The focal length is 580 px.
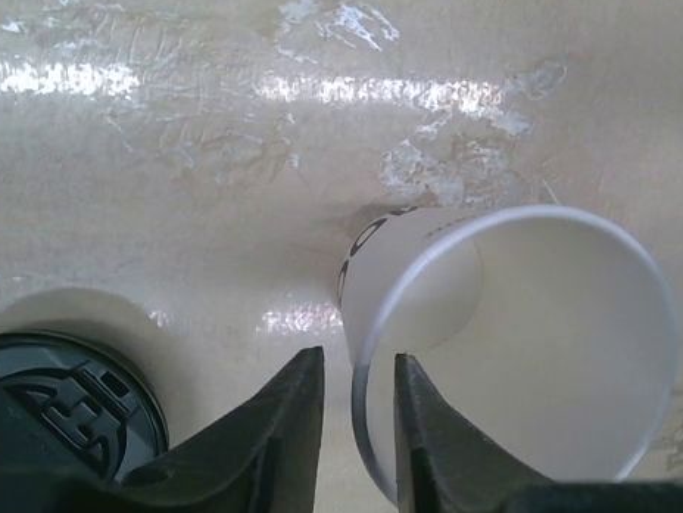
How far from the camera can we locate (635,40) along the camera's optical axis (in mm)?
239

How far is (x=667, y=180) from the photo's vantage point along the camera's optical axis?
25.5cm

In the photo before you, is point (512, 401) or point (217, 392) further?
point (217, 392)

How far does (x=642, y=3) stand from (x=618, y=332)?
0.159 meters

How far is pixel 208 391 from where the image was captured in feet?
0.796

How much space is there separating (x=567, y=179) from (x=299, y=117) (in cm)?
11.9

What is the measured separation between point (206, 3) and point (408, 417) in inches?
6.92

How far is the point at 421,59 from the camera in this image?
228 millimetres

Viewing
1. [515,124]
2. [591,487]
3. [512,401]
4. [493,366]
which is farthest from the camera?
[515,124]

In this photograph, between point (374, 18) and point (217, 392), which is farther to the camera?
point (217, 392)

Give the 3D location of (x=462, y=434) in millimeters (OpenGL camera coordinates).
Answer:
(19, -28, -90)

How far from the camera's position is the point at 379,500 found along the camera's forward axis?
0.266 metres

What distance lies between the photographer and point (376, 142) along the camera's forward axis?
0.761ft

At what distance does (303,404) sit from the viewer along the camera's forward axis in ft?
0.375

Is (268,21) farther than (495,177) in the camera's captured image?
No

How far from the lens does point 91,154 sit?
218 millimetres

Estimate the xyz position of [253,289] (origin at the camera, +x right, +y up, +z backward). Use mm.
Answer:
(-35, -14, -237)

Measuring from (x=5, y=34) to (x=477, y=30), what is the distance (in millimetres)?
172

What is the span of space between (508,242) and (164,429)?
0.485 ft

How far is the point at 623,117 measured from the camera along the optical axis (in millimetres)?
245

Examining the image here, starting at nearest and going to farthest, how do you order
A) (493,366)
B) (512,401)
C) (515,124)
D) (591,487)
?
(591,487), (512,401), (493,366), (515,124)

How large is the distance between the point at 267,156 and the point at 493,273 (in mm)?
103

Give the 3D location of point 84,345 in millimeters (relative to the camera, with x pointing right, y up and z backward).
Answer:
(-93, -33, -216)
